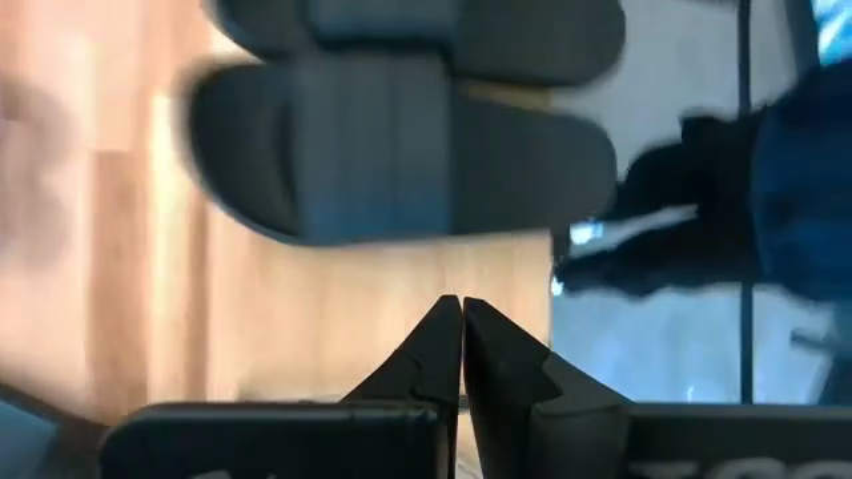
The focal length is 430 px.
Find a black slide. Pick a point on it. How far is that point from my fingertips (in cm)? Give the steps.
Where the fingertips would meet: pixel (469, 318), depth ≈ 11.0 cm
Black slide: pixel (350, 152), depth ≈ 22.9 cm
Forward = object depth - fingertip depth = 22.9 - 11.0 = 11.9 cm
Right of the fingertips ≈ -5.2 cm
Down from the fingertips ≈ -6.7 cm
Straight-line distance = √(forward² + right² + down²) = √(11.9² + (-5.2)² + (-6.7)²) = 14.6 cm
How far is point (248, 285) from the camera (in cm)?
25.1
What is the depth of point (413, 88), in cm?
23.5
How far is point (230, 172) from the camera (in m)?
0.214
